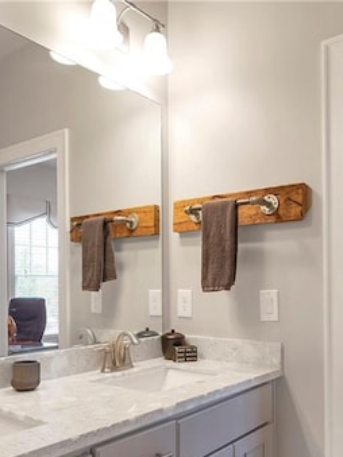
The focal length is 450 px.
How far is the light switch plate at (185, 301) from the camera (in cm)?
213.3
